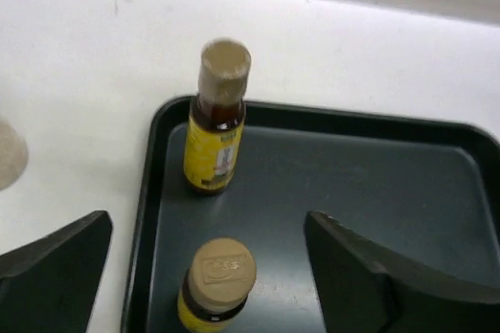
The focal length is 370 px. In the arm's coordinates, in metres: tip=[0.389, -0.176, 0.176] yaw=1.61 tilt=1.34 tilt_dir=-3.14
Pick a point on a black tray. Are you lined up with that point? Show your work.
Black tray: pixel (426, 188)
Where the gripper would land if lowered straight down: (187, 291)
Gap right in the picture ≈ 0.229 m
Gap up in the picture ≈ 0.098 m
Picture right, in the arm's axes = (cos(yaw), sin(yaw)) = (cos(1.61), sin(1.61)) = (-0.039, 0.999)
Picture up, in the arm's axes = (-sin(yaw), cos(yaw)) = (-0.999, -0.039)
Move = gap right × picture right + gap up × picture up = 0.229 × (-0.039, 0.999) + 0.098 × (-0.999, -0.039) = (-0.107, 0.225) m
New position = tip + move = (0.389, -0.176) + (-0.107, 0.225) = (0.282, 0.049) m
Distance to move = √((-0.107)² + 0.225²) = 0.249 m
Lined up (within 0.02 m)? 0.249 ≥ 0.02, so no
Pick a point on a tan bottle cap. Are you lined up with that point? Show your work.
Tan bottle cap: pixel (223, 271)
Where the gripper would land if lowered straight down: (187, 291)
Gap right in the picture ≈ 0.009 m
Gap up in the picture ≈ -0.016 m (measured in the arm's xy plane; from this camera angle, the point appears above the landing spot)
Picture right, in the arm's axes = (cos(yaw), sin(yaw)) = (cos(1.61), sin(1.61)) = (-0.039, 0.999)
Picture up, in the arm's axes = (-sin(yaw), cos(yaw)) = (-0.999, -0.039)
Move = gap right × picture right + gap up × picture up = 0.009 × (-0.039, 0.999) + (-0.016) × (-0.999, -0.039) = (0.016, 0.010) m
New position = tip + move = (0.389, -0.176) + (0.016, 0.010) = (0.405, -0.166) m
Distance to move = √(0.016² + 0.010²) = 0.019 m
Lined up (within 0.02 m)? 0.019 < 0.02, so yes
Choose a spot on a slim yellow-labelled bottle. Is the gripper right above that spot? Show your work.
Slim yellow-labelled bottle: pixel (217, 113)
Where the gripper would land if lowered straight down: (187, 291)
Gap right in the picture ≈ 0.011 m
Gap up in the picture ≈ 0.088 m
Picture right, in the arm's axes = (cos(yaw), sin(yaw)) = (cos(1.61), sin(1.61)) = (-0.039, 0.999)
Picture up, in the arm's axes = (-sin(yaw), cos(yaw)) = (-0.999, -0.039)
Move = gap right × picture right + gap up × picture up = 0.011 × (-0.039, 0.999) + 0.088 × (-0.999, -0.039) = (-0.088, 0.008) m
New position = tip + move = (0.389, -0.176) + (-0.088, 0.008) = (0.301, -0.168) m
Distance to move = √((-0.088)² + 0.008²) = 0.088 m
Lined up (within 0.02 m)? 0.088 ≥ 0.02, so no
